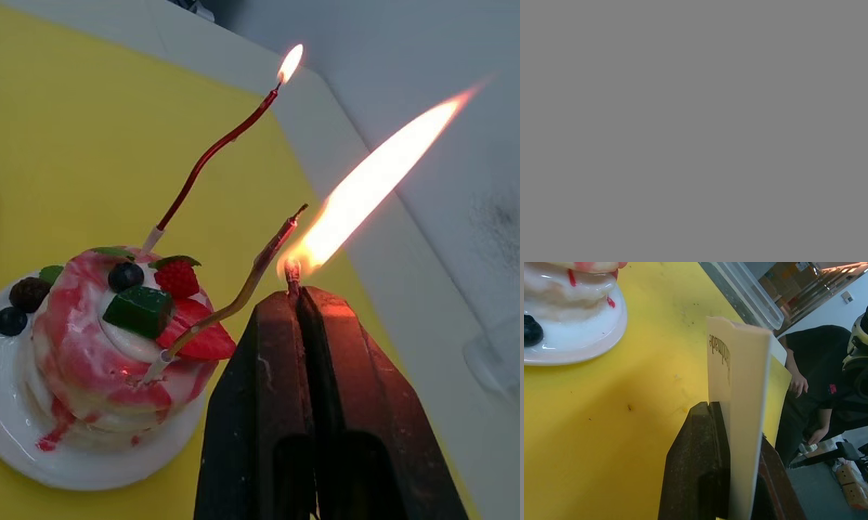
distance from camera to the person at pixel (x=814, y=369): 91 cm.
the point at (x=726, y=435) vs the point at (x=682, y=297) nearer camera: The point at (x=726, y=435).
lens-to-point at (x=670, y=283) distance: 24 cm.
